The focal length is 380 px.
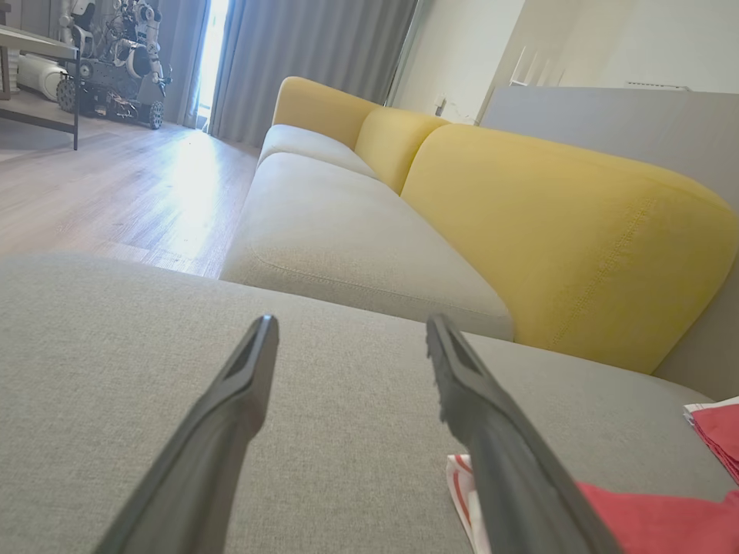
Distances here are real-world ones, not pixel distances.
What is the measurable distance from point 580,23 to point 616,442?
1997 millimetres

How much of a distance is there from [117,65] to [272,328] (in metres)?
3.447

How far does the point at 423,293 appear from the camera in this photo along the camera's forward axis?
0.688 m

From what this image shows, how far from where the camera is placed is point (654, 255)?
666mm

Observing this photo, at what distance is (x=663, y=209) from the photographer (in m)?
0.650

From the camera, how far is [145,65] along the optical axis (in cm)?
270.4

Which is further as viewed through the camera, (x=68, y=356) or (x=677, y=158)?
(x=677, y=158)

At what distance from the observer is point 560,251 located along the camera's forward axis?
75.5 cm

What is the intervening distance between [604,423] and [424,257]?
466 millimetres

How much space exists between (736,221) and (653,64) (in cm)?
94.9

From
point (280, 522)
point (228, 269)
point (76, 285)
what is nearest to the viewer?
point (280, 522)

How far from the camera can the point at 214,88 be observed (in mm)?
3216

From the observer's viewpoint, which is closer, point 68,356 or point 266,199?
point 68,356

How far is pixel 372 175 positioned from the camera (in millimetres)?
1767

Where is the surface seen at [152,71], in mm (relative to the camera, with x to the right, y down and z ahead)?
(-1605, -1526, 2721)

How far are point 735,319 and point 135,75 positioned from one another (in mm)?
3476

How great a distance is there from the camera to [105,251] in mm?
1078

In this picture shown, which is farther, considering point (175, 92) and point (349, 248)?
point (175, 92)

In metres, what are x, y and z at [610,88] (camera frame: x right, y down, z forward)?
(0.723, -0.565, 1.164)

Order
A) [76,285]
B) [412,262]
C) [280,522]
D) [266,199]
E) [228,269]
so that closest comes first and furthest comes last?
[280,522] → [76,285] → [228,269] → [412,262] → [266,199]

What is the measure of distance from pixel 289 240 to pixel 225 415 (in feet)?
2.006

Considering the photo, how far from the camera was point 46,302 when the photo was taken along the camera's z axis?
11.78 inches

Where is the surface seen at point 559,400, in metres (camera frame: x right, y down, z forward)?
(0.205, 0.134, 0.409)
